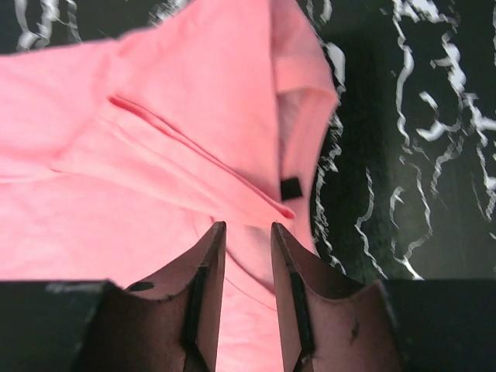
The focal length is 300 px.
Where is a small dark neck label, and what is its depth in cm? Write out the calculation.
Pixel: (291, 188)
Endpoints: (287, 178), (292, 198)
Apparent span = √((292 - 287)² + (198 - 178)²) = 21 px
Physical span ≈ 1.5 cm
Depth = focal length × physical span / apparent span = 300 × 1.5 / 21 = 21.4 cm
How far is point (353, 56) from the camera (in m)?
0.200
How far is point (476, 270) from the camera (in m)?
0.206
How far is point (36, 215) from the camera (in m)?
0.270
